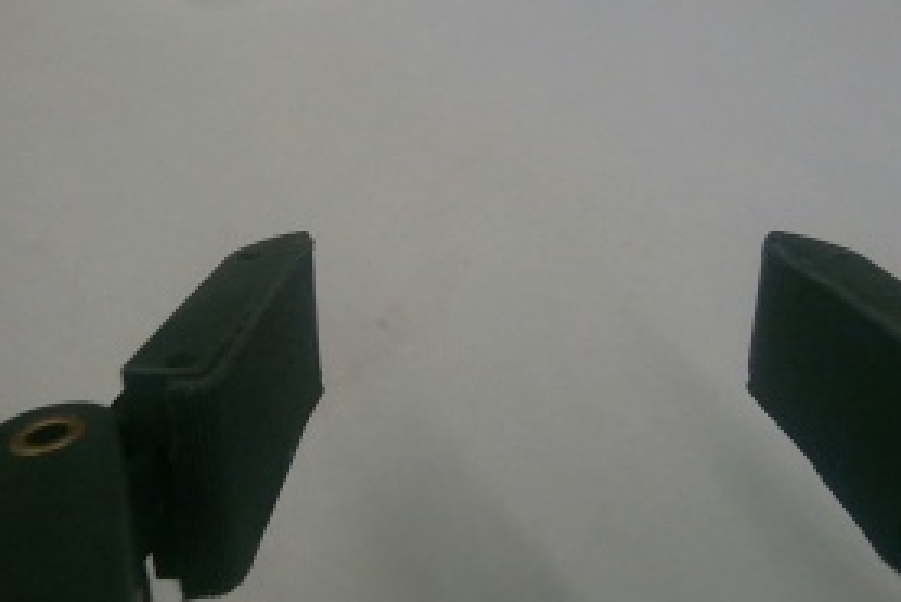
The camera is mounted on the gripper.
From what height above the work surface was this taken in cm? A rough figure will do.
14 cm
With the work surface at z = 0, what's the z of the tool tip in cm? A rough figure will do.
6 cm
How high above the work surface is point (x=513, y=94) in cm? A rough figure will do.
0 cm
